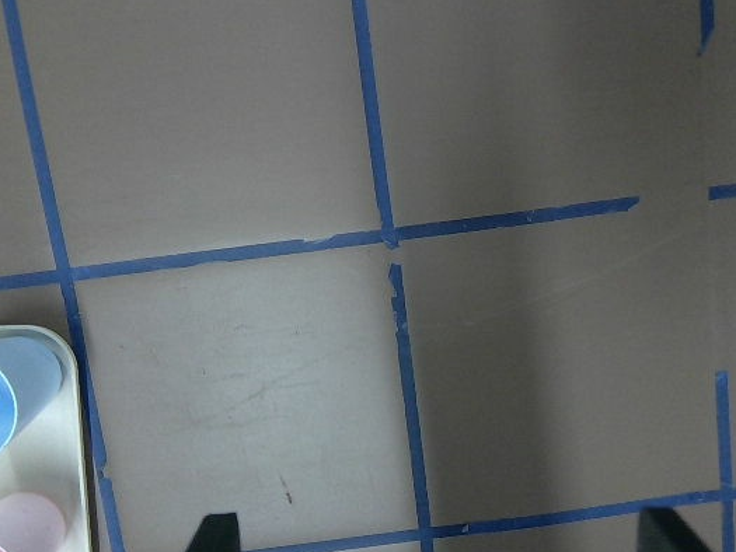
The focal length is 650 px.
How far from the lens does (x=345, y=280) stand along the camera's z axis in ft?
1.578

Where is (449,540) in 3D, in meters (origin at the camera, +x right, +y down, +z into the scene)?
(0.064, 0.208, 0.506)

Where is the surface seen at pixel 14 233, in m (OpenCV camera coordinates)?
(-0.255, -0.031, 0.476)

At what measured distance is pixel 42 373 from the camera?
1.478ft

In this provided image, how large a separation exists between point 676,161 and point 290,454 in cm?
36.1

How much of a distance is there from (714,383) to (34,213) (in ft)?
1.712

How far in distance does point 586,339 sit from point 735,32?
24.3 centimetres

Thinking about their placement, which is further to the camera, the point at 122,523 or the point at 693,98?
the point at 122,523

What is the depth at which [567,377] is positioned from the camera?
1.608ft

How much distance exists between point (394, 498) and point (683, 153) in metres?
0.337

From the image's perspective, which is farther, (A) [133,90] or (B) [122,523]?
(B) [122,523]

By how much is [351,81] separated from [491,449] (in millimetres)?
293

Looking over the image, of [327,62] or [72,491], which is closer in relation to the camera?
[327,62]

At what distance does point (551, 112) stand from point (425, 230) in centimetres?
12.3

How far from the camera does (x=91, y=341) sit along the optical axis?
0.486 metres

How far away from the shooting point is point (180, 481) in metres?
0.500

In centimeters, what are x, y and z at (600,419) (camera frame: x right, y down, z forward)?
(17.9, 11.1, 49.4)

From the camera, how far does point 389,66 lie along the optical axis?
1.517 ft

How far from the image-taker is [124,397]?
0.492 m

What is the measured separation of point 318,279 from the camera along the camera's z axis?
1.578 ft

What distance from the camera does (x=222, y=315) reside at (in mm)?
484
